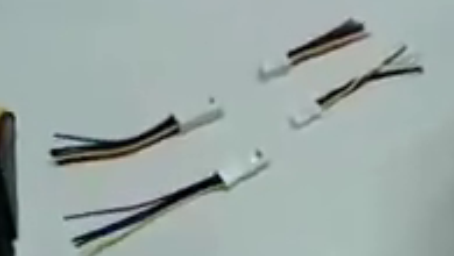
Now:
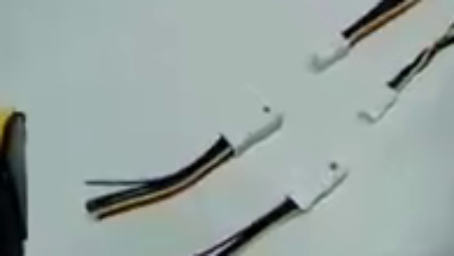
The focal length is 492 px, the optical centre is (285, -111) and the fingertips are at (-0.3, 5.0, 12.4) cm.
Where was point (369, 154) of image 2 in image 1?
[291, 151]
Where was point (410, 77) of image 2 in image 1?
[337, 99]
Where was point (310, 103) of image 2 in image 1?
[249, 104]
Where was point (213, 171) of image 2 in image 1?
[159, 142]
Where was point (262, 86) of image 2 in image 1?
[211, 84]
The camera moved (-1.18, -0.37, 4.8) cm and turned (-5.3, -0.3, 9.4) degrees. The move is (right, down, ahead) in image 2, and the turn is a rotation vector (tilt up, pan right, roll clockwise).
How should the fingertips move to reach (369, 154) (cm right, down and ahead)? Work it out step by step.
In image 1: (291, 151)
Lens distortion: noticeable, but triangulation still works here
Without the rotation = (291, 151) rotated by (5.3, 0.3, -9.4) degrees = (331, 91)
Parallax in y = 91 − 154 = -63 px
Pixels from centre = 91 − (-111) = 202 px
Depth = (focal length × move down − pixels from centre × move ahead) ÷ parallax = (492 × (-0.37) − 202 × 4.8) ÷ (-63) = (-182.04 − 969.6) ÷ (-63) = -1151.64 ÷ (-63) = 18.3 cm
Right of the camera ≈ 3.5 cm
Down from the camera ≈ 11.2 cm
Offset = (right, down, depth) − fingertips = (3.5, 11.2, 18.3) − (-0.3, 5.0, 12.4) = (3.8, 6.2, 5.9) cm
Between the fingers? no
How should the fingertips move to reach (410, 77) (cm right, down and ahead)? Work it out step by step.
In image 1: (337, 99)
Lens distortion: noticeable, but triangulation still works here
Without the rotation = (337, 99) rotated by (5.3, 0.3, -9.4) degrees = (367, 36)
Parallax in x = 367 − 410 = -43 px
Pixels from centre = 367 − 285 = 82 px
Depth = (focal length × move right − pixels from centre × move ahead) ÷ parallax = (492 × (-1.18) − 82 × 4.8) ÷ (-43) = (-580.56 − 393.6) ÷ (-43) = -974.16 ÷ (-43) = 22.7 cm
Right of the camera ≈ 6.3 cm
Down from the camera ≈ 9.4 cm
Offset = (right, down, depth) − fingertips = (6.3, 9.4, 22.7) − (-0.3, 5.0, 12.4) = (6.6, 4.4, 10.3) cm
Between the fingers? no
